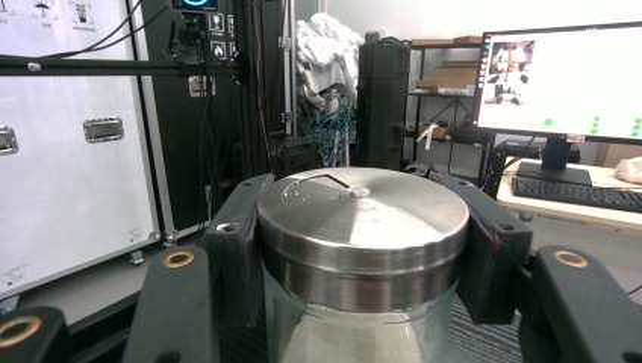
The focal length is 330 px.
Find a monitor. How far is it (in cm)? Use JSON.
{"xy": [557, 89], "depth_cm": 109.0}
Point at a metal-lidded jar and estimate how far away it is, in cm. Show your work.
Position in the image: (362, 227)
Edges: (264, 265), (456, 265)
Span in pixels = 456 - 264 = 192 px
Actual span ≈ 4.4 cm
Distance = focal length * actual span / span in pixels = 330 * 4.4 / 192 = 7.6 cm
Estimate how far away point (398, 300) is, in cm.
6.8
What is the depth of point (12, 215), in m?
1.324
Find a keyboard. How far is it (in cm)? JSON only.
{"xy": [612, 198], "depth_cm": 95.7}
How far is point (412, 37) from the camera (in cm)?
283.2
